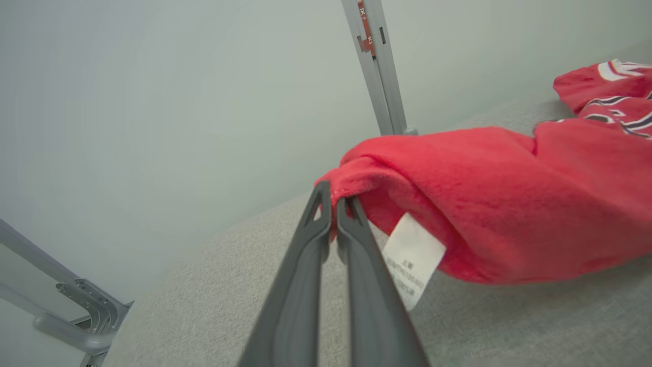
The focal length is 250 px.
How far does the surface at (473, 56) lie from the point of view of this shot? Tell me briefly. It's about 60.1 cm away.
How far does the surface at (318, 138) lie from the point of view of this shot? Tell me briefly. It's about 63.7 cm away.
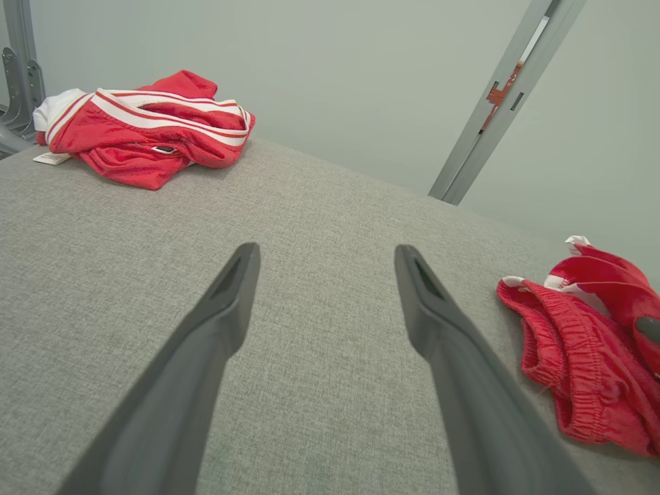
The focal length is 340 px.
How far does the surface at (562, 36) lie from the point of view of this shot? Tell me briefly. It's about 56.4 cm away.
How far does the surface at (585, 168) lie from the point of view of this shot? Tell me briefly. It's about 68.4 cm away.
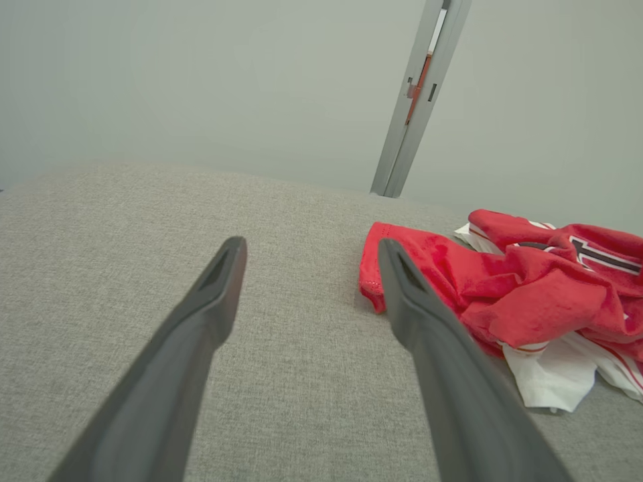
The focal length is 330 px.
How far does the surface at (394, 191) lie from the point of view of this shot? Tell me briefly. It's about 79.2 cm away.
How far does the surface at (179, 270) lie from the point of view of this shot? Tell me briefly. It's about 25.9 cm away.
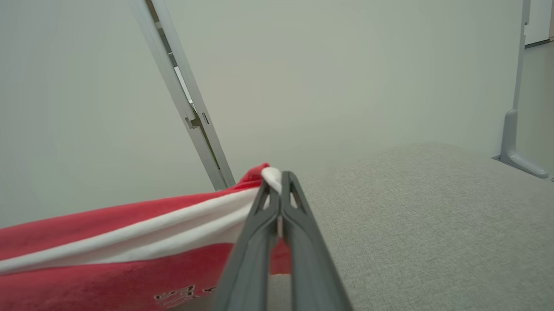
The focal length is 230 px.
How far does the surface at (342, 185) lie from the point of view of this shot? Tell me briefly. It's about 38.4 cm away.
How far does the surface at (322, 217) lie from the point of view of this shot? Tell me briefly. It's about 32.1 cm away.
